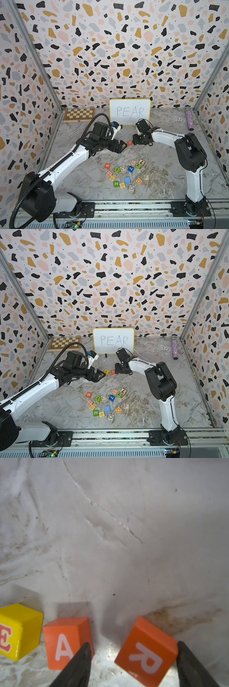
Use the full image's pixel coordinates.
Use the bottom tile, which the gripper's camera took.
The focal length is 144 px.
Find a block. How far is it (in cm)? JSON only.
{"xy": [64, 644], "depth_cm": 9.9}
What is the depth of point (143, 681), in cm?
8.5
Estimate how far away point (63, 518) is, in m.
0.111
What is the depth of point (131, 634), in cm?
8.6
